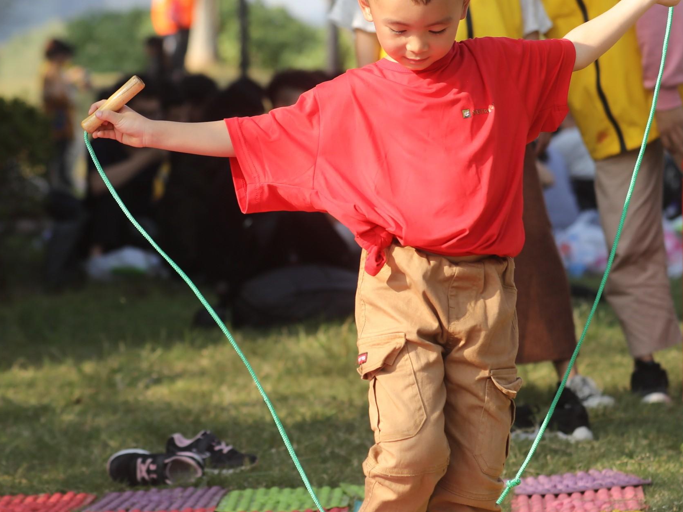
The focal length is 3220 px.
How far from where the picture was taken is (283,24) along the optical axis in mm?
62756

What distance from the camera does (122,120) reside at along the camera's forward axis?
6411mm

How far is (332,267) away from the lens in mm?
16313

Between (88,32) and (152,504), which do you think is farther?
(88,32)

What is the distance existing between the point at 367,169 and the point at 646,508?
2330 mm

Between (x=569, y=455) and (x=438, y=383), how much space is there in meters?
3.63

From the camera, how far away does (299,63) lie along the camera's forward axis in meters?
58.5

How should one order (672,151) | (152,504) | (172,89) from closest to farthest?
(152,504), (672,151), (172,89)

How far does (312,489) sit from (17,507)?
149 centimetres

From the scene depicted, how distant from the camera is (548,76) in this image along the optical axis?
21.9 feet

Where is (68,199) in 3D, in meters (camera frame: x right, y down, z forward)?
(-1.75, -0.36, 20.68)

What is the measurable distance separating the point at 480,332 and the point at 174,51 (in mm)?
25012

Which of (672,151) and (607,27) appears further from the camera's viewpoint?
(672,151)

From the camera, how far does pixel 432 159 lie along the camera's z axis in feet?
20.9

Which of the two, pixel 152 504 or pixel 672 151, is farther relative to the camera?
pixel 672 151

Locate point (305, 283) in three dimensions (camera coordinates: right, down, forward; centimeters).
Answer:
(-18, 14, 1588)

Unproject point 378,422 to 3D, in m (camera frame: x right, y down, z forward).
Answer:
(0.08, 0.33, 6.44)

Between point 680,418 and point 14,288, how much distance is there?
10075 millimetres

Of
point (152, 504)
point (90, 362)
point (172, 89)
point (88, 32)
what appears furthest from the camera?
point (88, 32)

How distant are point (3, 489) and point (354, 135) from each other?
402cm

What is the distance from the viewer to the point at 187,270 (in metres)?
17.4

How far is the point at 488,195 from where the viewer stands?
249 inches

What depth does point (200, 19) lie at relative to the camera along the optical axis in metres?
61.9
